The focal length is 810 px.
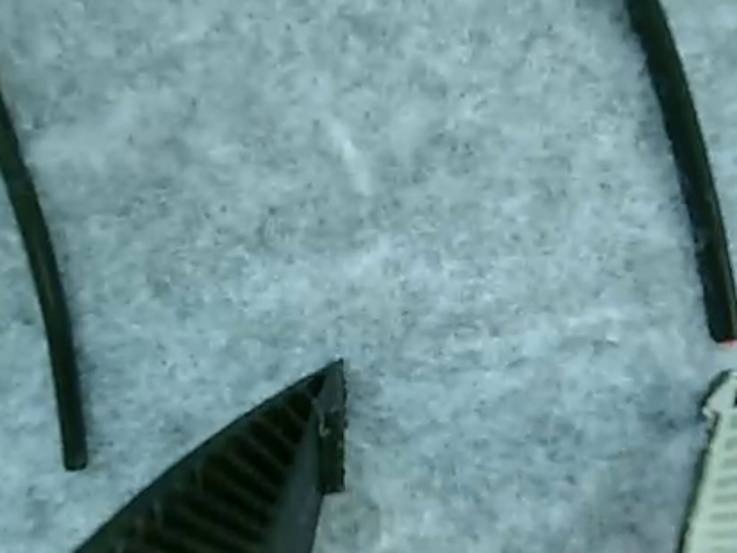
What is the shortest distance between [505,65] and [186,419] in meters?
0.069

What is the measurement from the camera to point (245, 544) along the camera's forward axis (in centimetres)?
9.3

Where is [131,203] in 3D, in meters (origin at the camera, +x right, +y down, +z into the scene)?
(-0.034, -0.010, 0.116)

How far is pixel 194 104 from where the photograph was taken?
11.4 cm

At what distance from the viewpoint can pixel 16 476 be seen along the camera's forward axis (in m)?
0.123

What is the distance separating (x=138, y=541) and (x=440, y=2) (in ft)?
0.257

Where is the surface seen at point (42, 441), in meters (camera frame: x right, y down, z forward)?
(-0.049, 0.025, 0.122)

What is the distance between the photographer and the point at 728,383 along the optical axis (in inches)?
4.58

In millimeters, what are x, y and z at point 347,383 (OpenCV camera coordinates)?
(-3, 16, 121)

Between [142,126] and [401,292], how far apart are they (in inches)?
1.71

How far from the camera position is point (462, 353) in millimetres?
120

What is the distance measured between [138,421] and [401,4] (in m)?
0.071

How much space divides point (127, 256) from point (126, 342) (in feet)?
0.042

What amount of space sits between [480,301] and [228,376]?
39 millimetres

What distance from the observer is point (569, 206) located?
0.116 metres

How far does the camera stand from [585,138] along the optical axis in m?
0.114

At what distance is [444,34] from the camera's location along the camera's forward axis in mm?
112

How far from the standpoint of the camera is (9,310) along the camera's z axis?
0.119 meters
